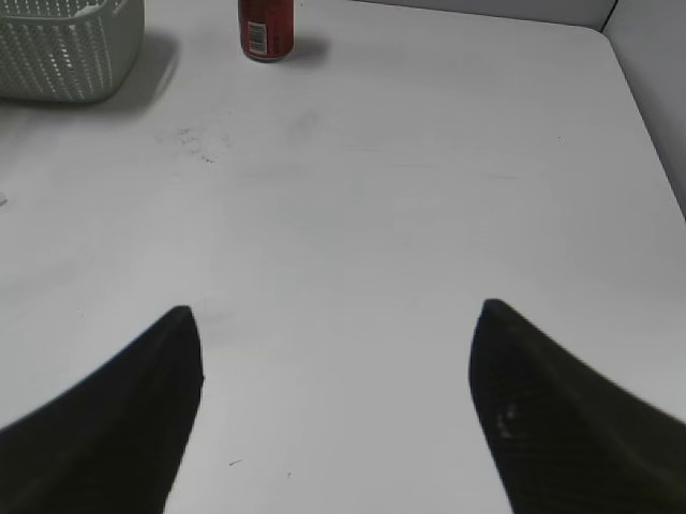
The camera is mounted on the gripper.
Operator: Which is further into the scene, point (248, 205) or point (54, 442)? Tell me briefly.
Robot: My answer is point (248, 205).
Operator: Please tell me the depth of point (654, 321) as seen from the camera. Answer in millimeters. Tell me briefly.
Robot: I'd estimate 372 mm.
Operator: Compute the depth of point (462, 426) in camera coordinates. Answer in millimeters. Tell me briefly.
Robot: Estimated at 316 mm.
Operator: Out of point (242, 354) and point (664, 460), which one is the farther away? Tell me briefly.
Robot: Probably point (242, 354).
